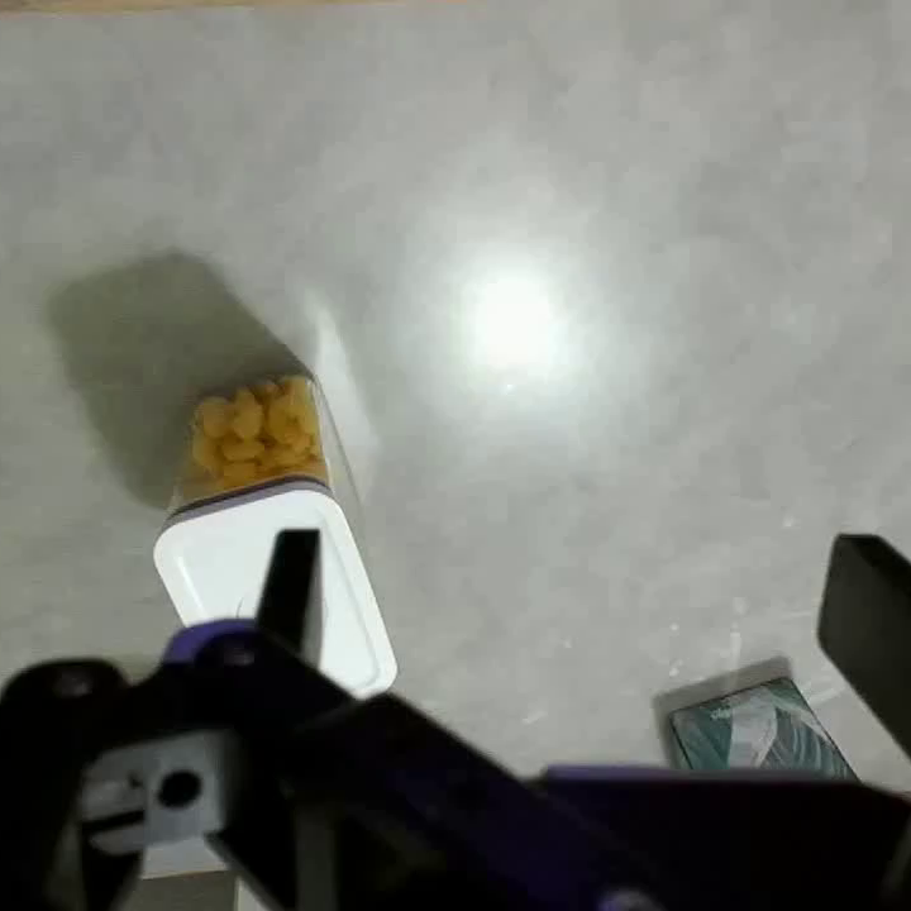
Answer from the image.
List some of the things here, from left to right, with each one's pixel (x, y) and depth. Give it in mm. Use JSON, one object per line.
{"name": "clear plastic food container", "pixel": [263, 457], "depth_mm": 548}
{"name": "teal patterned box", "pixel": [769, 724], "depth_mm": 816}

